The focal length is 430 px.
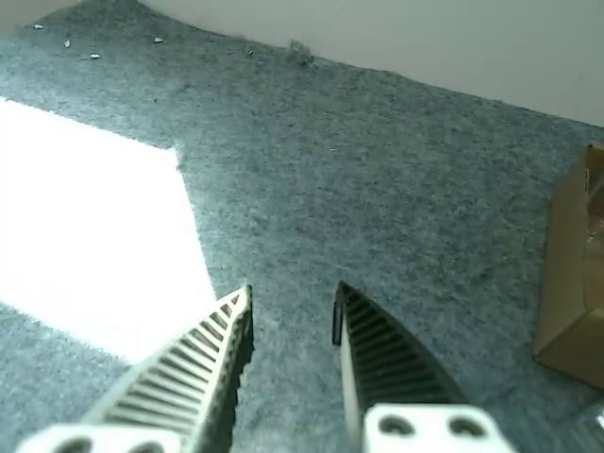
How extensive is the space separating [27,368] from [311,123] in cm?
23.8

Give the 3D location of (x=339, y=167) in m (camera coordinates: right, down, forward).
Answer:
(0.027, -0.043, 0.293)

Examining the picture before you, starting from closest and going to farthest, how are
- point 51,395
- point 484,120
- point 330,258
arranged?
point 51,395 → point 330,258 → point 484,120

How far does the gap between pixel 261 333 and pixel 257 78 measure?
9.38 inches

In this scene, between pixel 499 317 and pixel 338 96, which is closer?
pixel 499 317

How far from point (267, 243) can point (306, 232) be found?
24 mm

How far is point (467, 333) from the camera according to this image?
21.6cm

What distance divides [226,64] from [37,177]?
18.2 centimetres

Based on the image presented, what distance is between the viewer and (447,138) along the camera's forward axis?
323 mm

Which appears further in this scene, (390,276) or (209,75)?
(209,75)

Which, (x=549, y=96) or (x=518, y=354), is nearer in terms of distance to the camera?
(x=518, y=354)

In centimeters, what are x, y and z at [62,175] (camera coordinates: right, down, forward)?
(-15.9, -3.7, 28.6)

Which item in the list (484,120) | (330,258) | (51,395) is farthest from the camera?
(484,120)

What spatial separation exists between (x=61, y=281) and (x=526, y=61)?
1.288ft

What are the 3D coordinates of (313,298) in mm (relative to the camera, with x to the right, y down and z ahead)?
(7, 36, 225)

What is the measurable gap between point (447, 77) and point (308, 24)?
5.56 inches

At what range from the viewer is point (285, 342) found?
0.210 metres

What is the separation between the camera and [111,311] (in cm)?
22.1

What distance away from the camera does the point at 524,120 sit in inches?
13.60

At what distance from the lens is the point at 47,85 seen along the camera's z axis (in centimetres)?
34.7

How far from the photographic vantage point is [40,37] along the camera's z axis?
0.395 metres

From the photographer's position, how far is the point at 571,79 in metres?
0.363

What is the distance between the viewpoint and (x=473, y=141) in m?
0.321
